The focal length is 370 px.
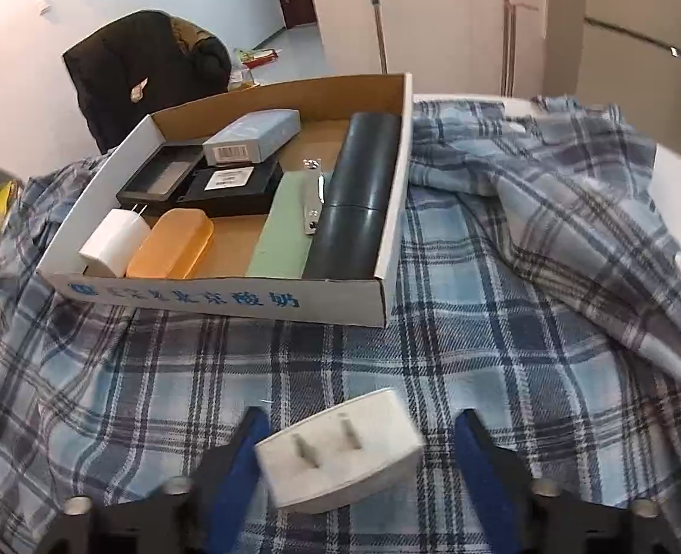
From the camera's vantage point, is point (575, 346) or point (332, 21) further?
point (332, 21)

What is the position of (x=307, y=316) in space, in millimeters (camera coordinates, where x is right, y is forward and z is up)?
(-15, 166, -18)

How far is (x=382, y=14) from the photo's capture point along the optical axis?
1.191m

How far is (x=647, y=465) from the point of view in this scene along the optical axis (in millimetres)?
97

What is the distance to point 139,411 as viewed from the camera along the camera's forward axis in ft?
0.519

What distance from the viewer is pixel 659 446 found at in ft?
0.325

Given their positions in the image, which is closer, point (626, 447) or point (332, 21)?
point (626, 447)

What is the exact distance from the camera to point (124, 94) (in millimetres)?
1108

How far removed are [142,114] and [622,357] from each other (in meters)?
1.536

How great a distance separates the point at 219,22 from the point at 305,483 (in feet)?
11.206

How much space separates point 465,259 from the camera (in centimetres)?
18.1

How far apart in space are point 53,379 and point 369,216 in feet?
0.697

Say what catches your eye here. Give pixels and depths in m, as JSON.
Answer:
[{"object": "white plug", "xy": [339, 458], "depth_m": 0.089}]

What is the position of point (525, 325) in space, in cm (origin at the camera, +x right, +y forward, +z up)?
(8.4, 15.0, -2.0)

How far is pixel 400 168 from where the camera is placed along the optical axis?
0.547ft

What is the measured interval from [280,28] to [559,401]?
14.601 feet

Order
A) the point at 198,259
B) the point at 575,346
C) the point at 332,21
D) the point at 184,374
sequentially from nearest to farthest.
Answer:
the point at 575,346 → the point at 184,374 → the point at 198,259 → the point at 332,21

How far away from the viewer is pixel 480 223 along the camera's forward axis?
19.2 centimetres
